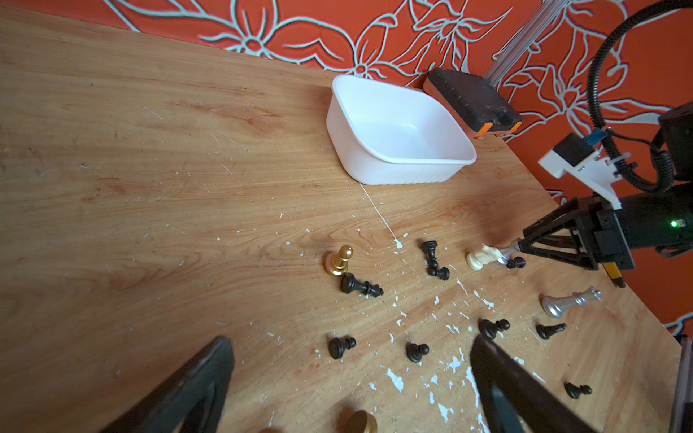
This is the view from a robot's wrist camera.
Question: With 9 inches more along my pointing direction, would I still be short of the gold pawn at (335, 262)? Write 1 for yes and 0 for no.
Answer: 0

Question: lateral delta fingertips to the gold pawn at (335, 262)
Answer in inches. Reply in plain English.
Answer: The lateral move that lines the hand up with the gold pawn at (335, 262) is 0.6 inches to the left.

Question: By how much should the gripper move forward to bring its tips level with the white storage box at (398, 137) (inches)? Reply in plain English.
Answer: The remaining forward travel before the fingers are even with the white storage box is 15.5 inches.

